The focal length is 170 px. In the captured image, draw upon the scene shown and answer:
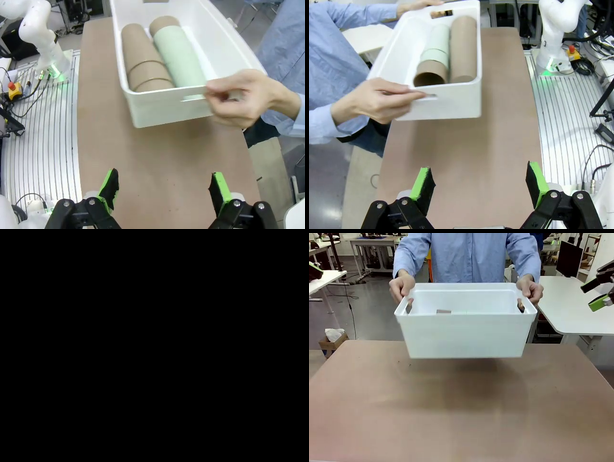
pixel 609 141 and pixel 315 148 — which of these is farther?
pixel 315 148

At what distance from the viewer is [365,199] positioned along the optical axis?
1.443 metres

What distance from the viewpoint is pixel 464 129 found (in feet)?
2.125

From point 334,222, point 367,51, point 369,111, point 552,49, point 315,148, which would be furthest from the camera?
point 315,148

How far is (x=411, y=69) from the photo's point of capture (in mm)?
504

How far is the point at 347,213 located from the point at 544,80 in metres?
2.169

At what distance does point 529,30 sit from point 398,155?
1925 millimetres

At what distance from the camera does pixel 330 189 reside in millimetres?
1533

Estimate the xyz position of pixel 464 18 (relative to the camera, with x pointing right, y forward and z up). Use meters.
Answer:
(0.008, 0.476, 0.305)

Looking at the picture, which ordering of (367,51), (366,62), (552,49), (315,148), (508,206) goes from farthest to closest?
(366,62)
(315,148)
(367,51)
(552,49)
(508,206)

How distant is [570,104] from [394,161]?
2.860 ft

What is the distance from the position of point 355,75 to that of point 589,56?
132.9cm

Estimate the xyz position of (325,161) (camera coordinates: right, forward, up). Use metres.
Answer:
(-1.797, 1.734, -0.572)

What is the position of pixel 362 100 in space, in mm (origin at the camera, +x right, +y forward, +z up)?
(-183, 281, 31)

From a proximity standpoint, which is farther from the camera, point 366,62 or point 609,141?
point 366,62

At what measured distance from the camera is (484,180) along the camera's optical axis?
543mm

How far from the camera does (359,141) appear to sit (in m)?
0.766

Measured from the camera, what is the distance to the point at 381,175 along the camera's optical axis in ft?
1.969

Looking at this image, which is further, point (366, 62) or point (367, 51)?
point (366, 62)

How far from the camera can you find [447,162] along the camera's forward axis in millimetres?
594

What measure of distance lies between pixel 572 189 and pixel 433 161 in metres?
0.575

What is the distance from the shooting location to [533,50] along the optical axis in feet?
3.274

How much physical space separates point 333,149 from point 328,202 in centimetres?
70.8
